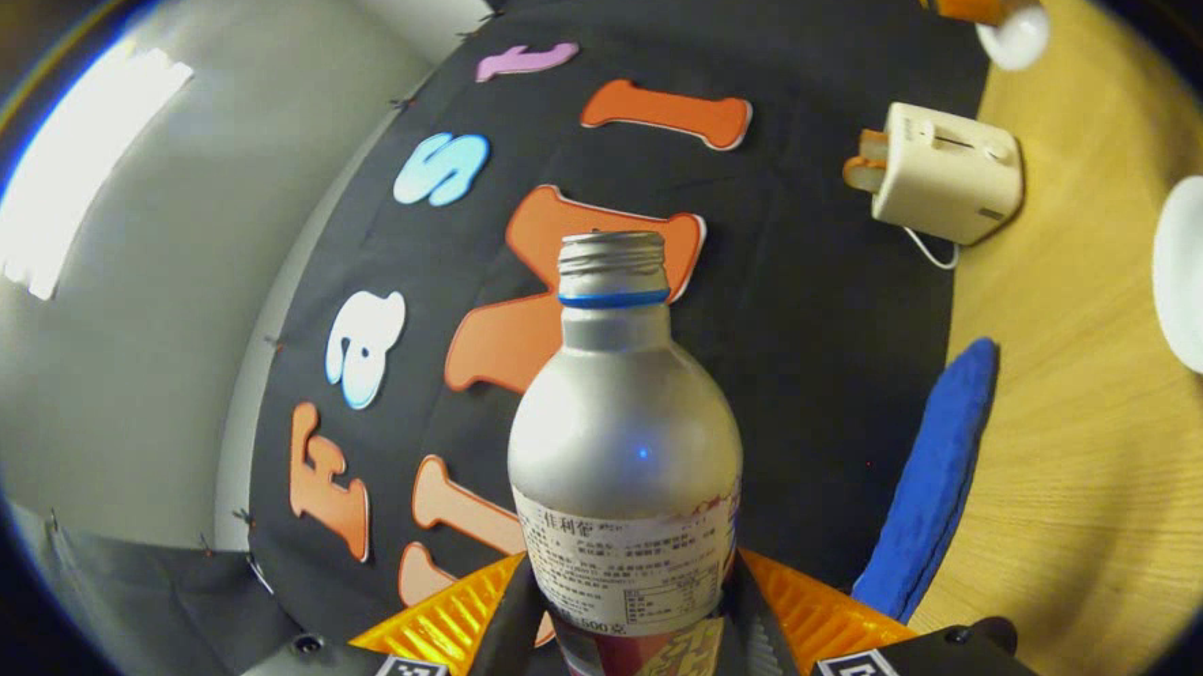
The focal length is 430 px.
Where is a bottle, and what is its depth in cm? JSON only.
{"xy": [622, 460], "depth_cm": 8.4}
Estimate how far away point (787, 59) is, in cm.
47.2
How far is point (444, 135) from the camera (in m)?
0.712
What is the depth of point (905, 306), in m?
0.467
